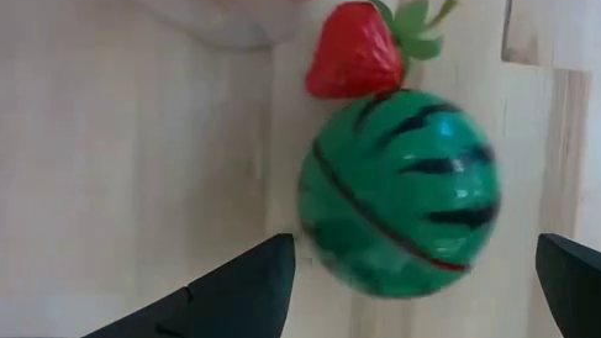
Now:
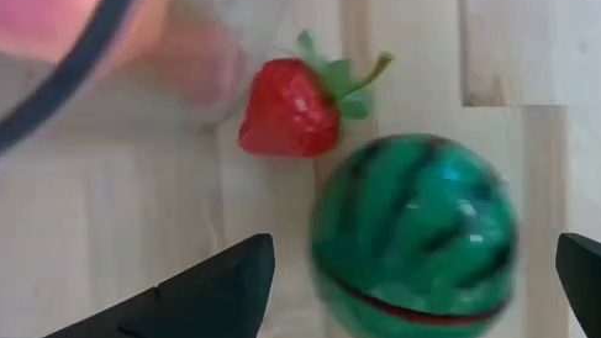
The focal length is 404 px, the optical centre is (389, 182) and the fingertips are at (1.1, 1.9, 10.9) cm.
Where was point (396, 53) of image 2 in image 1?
out of view
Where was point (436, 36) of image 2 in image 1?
out of view
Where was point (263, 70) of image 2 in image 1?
[337, 10]
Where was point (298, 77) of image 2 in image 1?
[371, 21]
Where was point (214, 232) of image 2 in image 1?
[259, 153]
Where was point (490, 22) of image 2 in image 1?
out of view
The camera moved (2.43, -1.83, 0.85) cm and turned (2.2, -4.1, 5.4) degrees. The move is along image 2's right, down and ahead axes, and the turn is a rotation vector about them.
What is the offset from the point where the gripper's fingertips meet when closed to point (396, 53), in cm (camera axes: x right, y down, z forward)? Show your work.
Same point in image 1: out of view, so can't triangulate
Estimated depth: about 14.7 cm
Right of the camera = (x - centre x) * depth / focal length = (396 - 389) * 14.7 / 404 = 0.3 cm
Down from the camera = (y - centre y) * depth / focal length = (53 - 182) * 14.7 / 404 = -4.7 cm
Offset = (right, down, depth) - fingertips = (0.3, -4.7, 14.7) - (1.1, 1.9, 10.9) = (-0.8, -6.6, 3.8) cm
Is that point where the fingertips would close? no
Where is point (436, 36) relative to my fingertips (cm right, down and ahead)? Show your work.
Same point in image 1: out of view, so can't triangulate
Estimated depth: about 14.9 cm
Right of the camera = (x - centre x) * depth / focal length = (436 - 389) * 14.9 / 404 = 1.7 cm
Down from the camera = (y - centre y) * depth / focal length = (36 - 182) * 14.9 / 404 = -5.4 cm
Offset = (right, down, depth) - fingertips = (1.7, -5.4, 14.9) - (1.1, 1.9, 10.9) = (0.6, -7.3, 4.0) cm
Is that point where the fingertips would close? no
